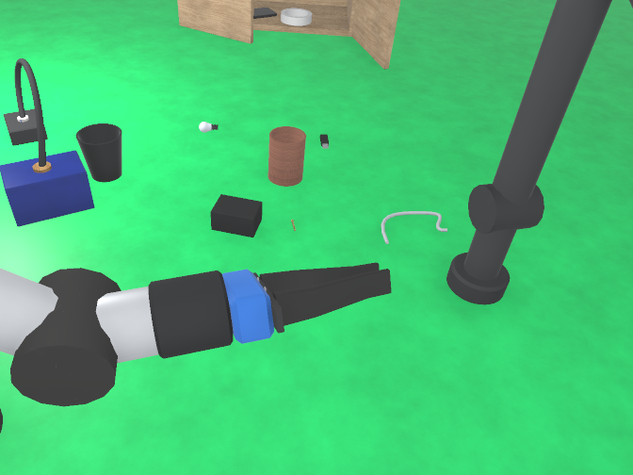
**Which sits closer to the camera, the cup at (x=102, y=154) or the point at (x=541, y=52), in this frame?**
the point at (x=541, y=52)

**the point at (x=94, y=301) or the point at (x=41, y=150) nearer to camera**
the point at (x=94, y=301)

**depth from camera for the box at (x=236, y=216)
No need to be exact.**
~0.84m

**Does the point at (x=104, y=58) or the point at (x=44, y=171) sit farther from the camera?**
the point at (x=104, y=58)

